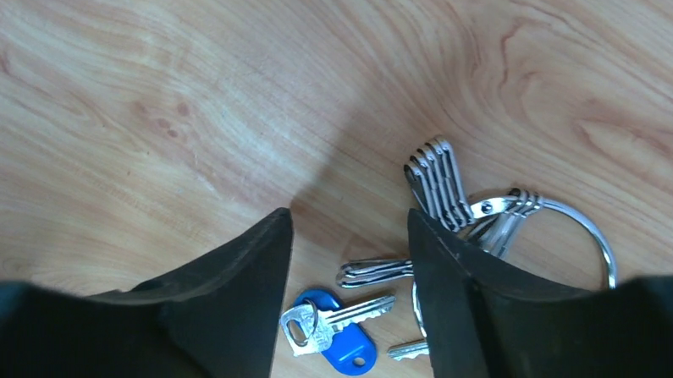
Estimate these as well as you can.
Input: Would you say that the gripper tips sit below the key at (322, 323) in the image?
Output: no
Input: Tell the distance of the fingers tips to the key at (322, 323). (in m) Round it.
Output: 0.05
